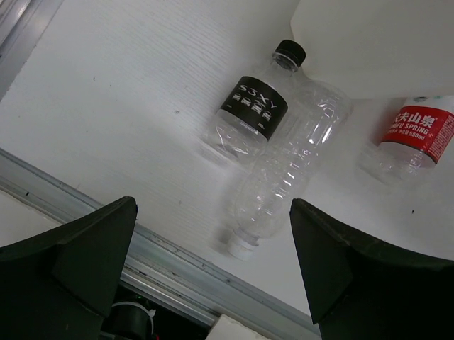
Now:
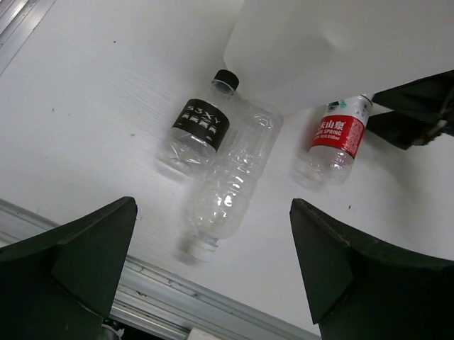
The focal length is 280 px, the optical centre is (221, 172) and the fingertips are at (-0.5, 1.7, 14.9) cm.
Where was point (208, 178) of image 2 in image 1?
[255, 169]
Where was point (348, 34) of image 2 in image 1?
out of view
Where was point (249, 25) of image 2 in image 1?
out of view
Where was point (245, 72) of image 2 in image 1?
[315, 48]
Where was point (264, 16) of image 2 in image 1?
out of view
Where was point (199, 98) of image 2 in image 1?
[255, 75]
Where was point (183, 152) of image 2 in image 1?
[230, 139]
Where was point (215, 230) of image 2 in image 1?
[256, 228]
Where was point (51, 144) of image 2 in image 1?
[91, 118]
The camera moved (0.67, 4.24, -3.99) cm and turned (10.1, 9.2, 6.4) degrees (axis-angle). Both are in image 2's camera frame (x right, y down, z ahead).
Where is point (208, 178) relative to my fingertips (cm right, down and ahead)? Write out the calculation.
Same point in image 1: (255, 169)
Lens distortion: small
With the camera's turn undone = (255, 169) rotated by (-10.1, -9.2, -6.4) degrees = (212, 217)
Shift in y = 217 - 178 = 39 px
Pixels from centre = 217 - 172 = 45 px
Depth = (focal length * move down - pixels from centre * move ahead) / shift = (280 * 4.24 - 45 * (-3.99)) / 39 = (1187.2 - (-179.55)) / 39 = 1366.75 / 39 = 35.0 cm
Right of the camera = (x - centre x) * depth / focal length = (208 - 221) * 35.0 / 280 = -1.6 cm
Down from the camera = (y - centre y) * depth / focal length = (178 - 172) * 35.0 / 280 = 0.8 cm
Offset = (right, down, depth) - fingertips = (-1.6, 0.8, 35.0) - (-0.5, 1.7, 14.9) = (-1.1, -0.9, 20.1) cm
Between the fingers? no
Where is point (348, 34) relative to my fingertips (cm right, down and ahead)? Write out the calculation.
Same point in image 1: out of view, so can't triangulate
Depth: about 20.1 cm
Right of the camera: about 9.3 cm
Down from the camera: about -10.1 cm
Offset = (right, down, depth) - fingertips = (9.3, -10.1, 20.1) - (-0.5, 1.7, 14.9) = (9.8, -11.8, 5.2) cm
Between the fingers? no
